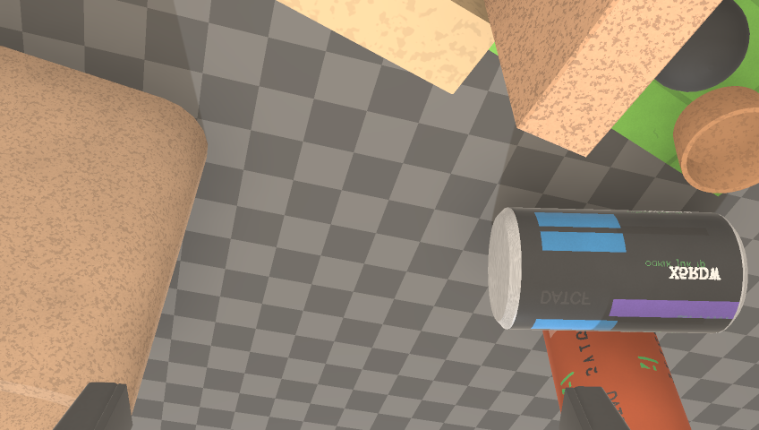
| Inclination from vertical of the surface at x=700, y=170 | 8 degrees |
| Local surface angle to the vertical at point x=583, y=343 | 0 degrees |
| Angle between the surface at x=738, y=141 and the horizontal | 0 degrees |
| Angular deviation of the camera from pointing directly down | 43 degrees |
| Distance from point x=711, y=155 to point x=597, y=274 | 8.9 centimetres |
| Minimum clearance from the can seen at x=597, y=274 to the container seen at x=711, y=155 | 1.7 centimetres |
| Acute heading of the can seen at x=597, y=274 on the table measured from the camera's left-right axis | 2 degrees |
